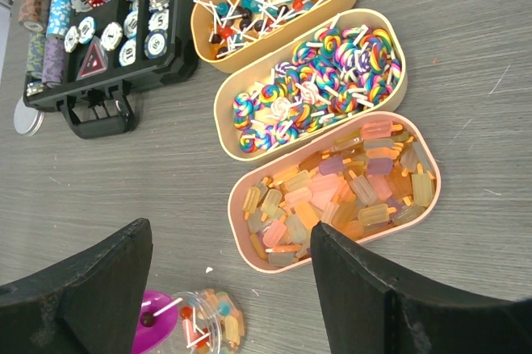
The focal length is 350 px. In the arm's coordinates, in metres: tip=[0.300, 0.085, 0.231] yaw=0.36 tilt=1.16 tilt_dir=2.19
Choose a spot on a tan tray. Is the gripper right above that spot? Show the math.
Tan tray: pixel (254, 72)
Going straight down, the gripper lands at: (348, 247)
Offset right in the picture ≈ -0.080 m
Offset up in the picture ≈ 0.188 m
Picture right, in the arm's axes = (cos(yaw), sin(yaw)) = (cos(0.36), sin(0.36)) = (0.936, 0.352)
Picture up, in the arm's axes = (-sin(yaw), cos(yaw)) = (-0.352, 0.936)
Move = offset right × picture right + offset up × picture up = -0.080 × (0.936, 0.352) + 0.188 × (-0.352, 0.936) = (-0.141, 0.148) m
Target = tip + move = (0.300, 0.085) + (-0.141, 0.148) = (0.159, 0.233) m
Distance to move = √((-0.141)² + 0.148²) = 0.204 m
Lined up (within 0.02 m)? 0.204 ≥ 0.02, so no
